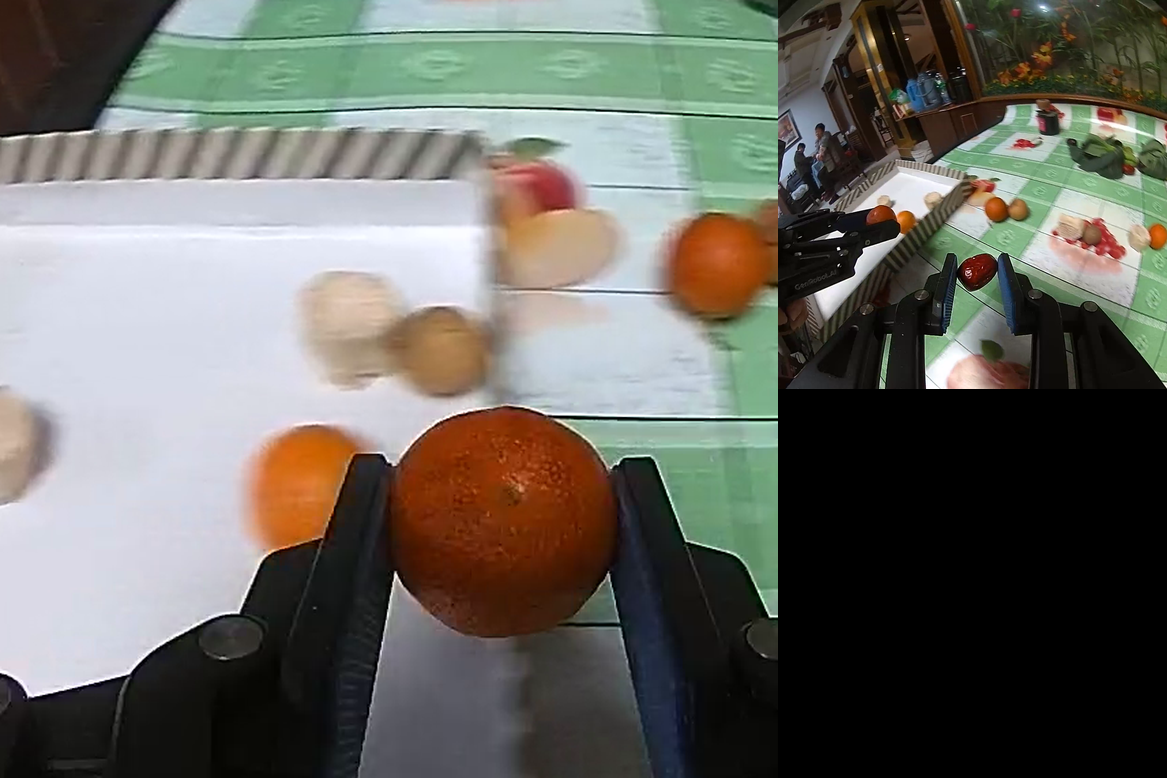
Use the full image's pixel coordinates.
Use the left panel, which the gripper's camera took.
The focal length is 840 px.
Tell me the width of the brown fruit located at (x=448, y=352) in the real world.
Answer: about 0.026 m
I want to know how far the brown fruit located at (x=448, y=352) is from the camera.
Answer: about 0.214 m
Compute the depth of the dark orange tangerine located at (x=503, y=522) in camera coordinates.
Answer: about 0.104 m
